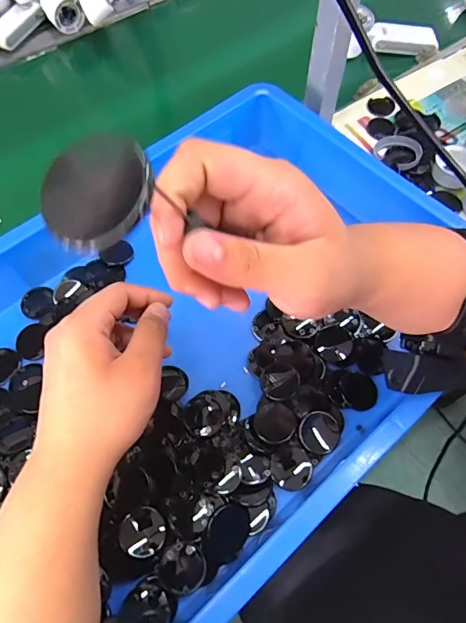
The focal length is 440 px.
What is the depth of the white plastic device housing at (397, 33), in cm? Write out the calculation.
Edges: (352, 34), (432, 54)
Physical span ≈ 13.2 cm
Apparent span = √((432 - 352)² + (54 - 34)²) = 82 px
Depth = focal length · physical span / apparent span = 440 · 13.2 / 82 = 70.8 cm
